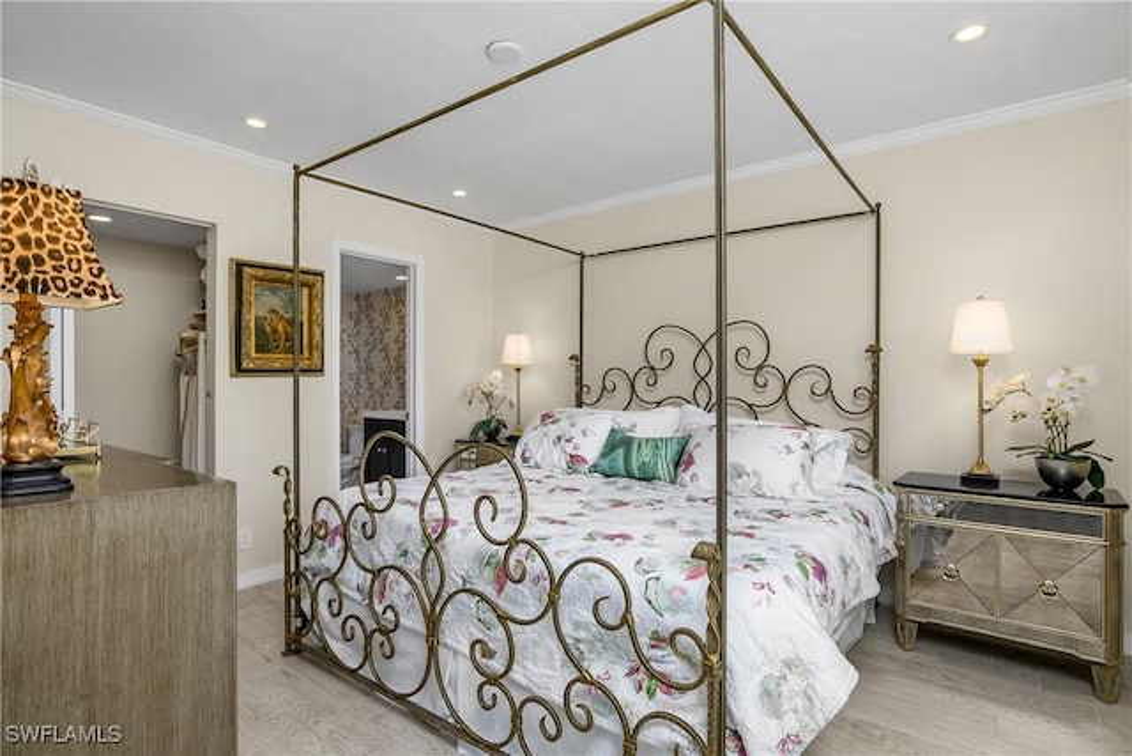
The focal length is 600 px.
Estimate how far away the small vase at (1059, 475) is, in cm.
242.4
